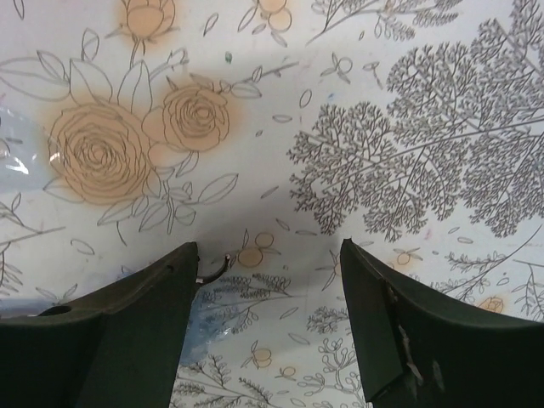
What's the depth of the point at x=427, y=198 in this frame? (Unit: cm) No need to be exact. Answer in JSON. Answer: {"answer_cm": 16}
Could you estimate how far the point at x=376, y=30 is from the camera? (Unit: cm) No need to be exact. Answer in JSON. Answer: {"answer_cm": 13}
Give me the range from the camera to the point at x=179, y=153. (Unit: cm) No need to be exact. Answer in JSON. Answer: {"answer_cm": 14}
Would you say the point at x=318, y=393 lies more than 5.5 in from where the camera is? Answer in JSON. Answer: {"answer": true}
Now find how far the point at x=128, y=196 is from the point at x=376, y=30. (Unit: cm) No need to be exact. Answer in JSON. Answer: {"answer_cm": 12}
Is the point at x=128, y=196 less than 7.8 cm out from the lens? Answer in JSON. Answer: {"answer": false}
